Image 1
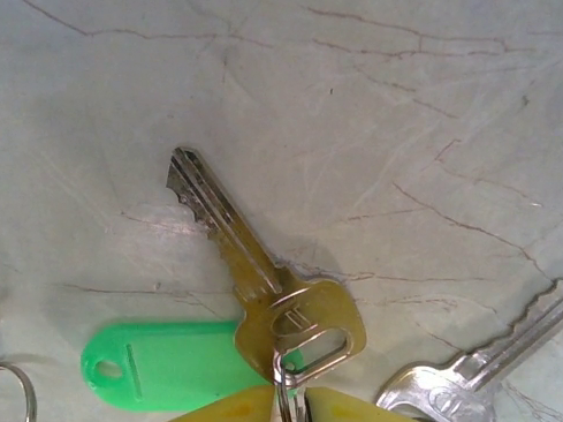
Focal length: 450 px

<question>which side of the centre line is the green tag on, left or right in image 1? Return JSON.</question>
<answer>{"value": "left"}</answer>
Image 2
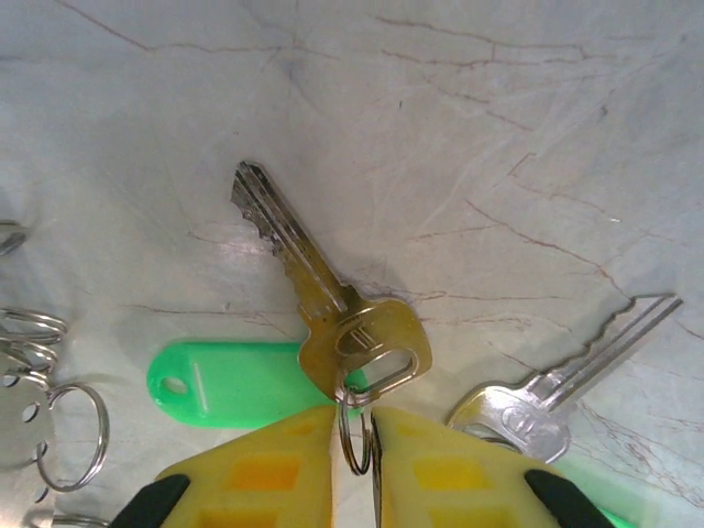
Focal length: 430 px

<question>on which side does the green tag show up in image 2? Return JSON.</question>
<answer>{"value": "left"}</answer>
